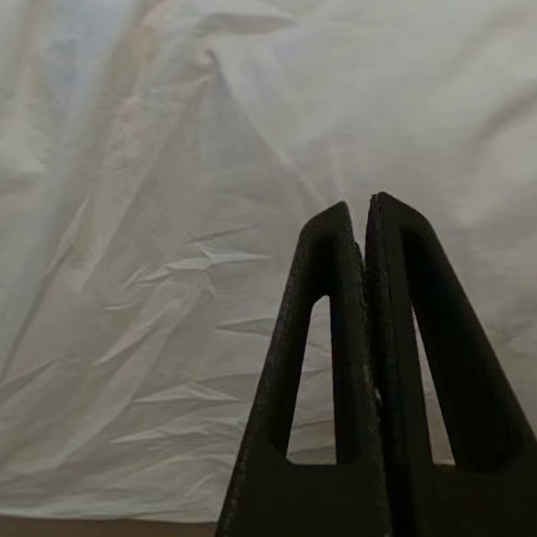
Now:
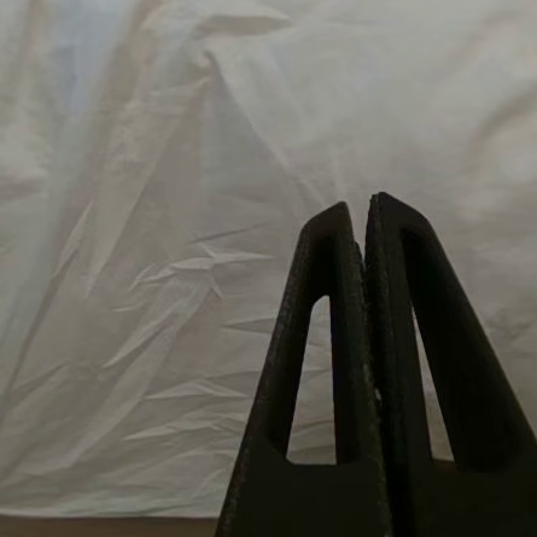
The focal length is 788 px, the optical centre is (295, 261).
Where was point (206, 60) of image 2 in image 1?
[208, 58]
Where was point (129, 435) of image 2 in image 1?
[122, 432]
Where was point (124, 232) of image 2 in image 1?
[121, 228]
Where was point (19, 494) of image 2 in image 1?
[10, 490]
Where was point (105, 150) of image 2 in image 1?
[103, 145]
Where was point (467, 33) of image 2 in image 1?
[467, 34]
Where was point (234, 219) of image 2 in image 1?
[232, 216]
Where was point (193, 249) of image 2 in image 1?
[190, 246]
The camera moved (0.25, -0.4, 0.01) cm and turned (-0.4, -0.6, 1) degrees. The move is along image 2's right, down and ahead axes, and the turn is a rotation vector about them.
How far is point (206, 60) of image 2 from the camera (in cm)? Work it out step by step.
Same point in image 1: (208, 58)
Lens distortion: small
Without the rotation = (208, 58) rotated by (0.4, 0.6, -1) degrees = (213, 54)
Disparity in x = 213 - 206 = 7 px, too small to triangulate
Estimated depth ≈ 44.2 cm
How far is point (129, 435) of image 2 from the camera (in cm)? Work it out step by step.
Same point in image 1: (122, 432)
Lens distortion: small
Without the rotation = (122, 432) rotated by (0.4, 0.6, -1) degrees = (134, 429)
Disparity in y = 429 - 435 = -6 px, too small to triangulate
Estimated depth ≈ 53.8 cm
